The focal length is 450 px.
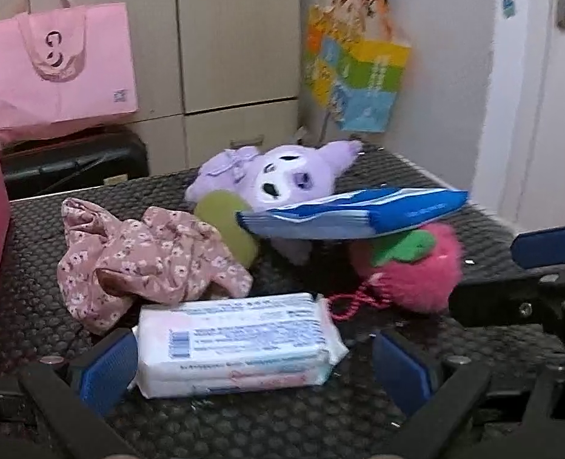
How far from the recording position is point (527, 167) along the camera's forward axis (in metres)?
0.782

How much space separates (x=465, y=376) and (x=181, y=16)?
1.081m

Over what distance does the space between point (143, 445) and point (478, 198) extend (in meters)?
0.759

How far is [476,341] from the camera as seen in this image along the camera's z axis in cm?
20.7

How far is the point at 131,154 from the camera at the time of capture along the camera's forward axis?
2.820ft

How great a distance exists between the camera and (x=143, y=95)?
3.355 ft

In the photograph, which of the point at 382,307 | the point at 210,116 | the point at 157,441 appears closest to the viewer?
the point at 157,441

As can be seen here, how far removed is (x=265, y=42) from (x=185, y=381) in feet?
3.627

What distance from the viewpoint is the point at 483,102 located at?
0.687 metres

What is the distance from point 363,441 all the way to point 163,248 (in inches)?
4.69

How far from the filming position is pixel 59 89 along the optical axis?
31.25 inches

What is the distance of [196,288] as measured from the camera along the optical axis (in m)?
0.204

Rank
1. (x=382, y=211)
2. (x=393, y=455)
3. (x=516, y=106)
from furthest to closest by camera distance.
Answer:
(x=516, y=106), (x=382, y=211), (x=393, y=455)

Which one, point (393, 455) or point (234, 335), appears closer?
point (393, 455)

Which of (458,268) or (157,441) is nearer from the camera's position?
(157,441)

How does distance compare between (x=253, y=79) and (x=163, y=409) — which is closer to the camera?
(x=163, y=409)

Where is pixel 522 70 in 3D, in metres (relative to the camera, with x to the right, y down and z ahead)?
(0.420, -0.273, 0.673)

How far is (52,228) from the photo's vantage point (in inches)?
11.65

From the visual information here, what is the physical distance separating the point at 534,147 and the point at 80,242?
823 millimetres

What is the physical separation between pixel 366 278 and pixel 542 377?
14.8cm

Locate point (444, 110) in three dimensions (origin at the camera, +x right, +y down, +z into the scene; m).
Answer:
(0.299, -0.216, 0.774)

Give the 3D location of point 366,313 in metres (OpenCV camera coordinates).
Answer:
(0.044, 0.043, 0.230)

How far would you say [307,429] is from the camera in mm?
166
